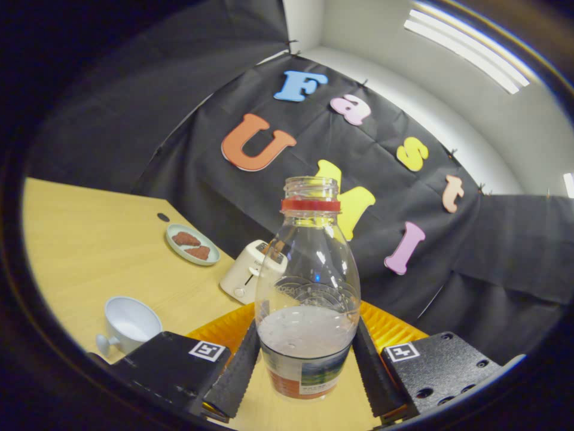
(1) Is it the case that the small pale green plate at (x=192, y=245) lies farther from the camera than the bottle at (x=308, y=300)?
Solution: yes
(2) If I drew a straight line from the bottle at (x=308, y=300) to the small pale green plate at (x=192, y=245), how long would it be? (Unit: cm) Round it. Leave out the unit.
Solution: 60
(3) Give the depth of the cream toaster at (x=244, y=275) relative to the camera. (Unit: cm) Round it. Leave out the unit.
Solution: 46
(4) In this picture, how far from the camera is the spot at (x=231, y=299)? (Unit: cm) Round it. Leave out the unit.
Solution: 45
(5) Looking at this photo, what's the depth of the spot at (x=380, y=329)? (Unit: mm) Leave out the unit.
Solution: 84
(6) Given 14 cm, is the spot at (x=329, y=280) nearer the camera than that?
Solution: yes
